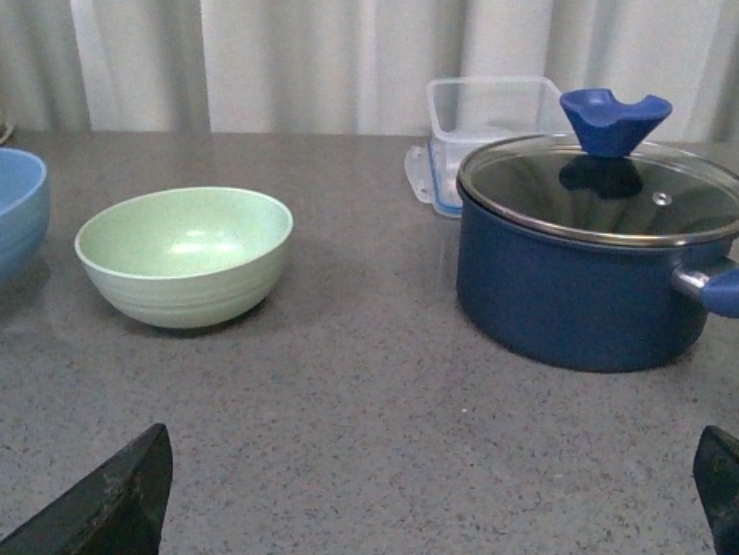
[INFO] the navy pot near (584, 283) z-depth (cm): 33
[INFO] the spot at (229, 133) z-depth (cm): 78
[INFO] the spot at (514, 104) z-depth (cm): 73
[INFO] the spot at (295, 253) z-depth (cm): 50
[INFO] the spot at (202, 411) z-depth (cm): 33
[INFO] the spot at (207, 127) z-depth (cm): 80
